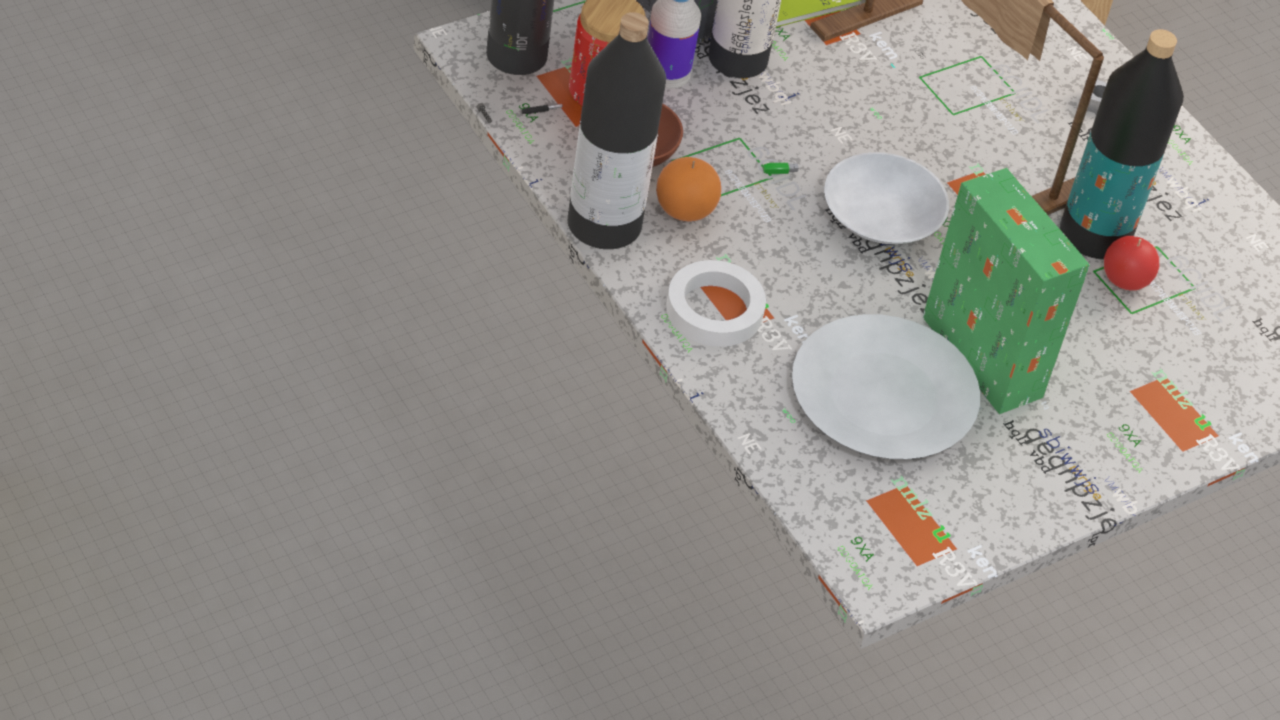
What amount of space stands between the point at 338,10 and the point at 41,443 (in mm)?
1052

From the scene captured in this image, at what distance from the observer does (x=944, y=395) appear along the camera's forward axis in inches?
116.86

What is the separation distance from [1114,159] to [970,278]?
0.810 ft

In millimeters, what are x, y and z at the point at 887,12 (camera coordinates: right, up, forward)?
(316, 443, 3385)

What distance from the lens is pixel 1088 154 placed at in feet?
10.067

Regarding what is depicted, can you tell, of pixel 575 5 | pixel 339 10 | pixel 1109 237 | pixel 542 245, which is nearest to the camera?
pixel 1109 237

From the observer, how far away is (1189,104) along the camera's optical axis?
15.144 feet

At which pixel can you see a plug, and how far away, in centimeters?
[780, 168], 317.5 centimeters

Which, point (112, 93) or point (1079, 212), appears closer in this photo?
point (1079, 212)

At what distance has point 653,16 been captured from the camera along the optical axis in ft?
10.491

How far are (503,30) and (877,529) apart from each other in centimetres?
79.9

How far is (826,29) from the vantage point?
10.984 feet

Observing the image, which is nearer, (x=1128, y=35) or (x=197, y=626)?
(x=197, y=626)

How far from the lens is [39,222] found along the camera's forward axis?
13.530ft

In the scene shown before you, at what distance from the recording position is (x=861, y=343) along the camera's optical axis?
9.855 feet

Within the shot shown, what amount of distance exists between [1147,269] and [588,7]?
0.724 meters

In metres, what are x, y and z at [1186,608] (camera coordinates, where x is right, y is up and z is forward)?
(0.799, -0.363, 3.880)

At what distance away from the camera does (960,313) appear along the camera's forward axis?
117.09 inches
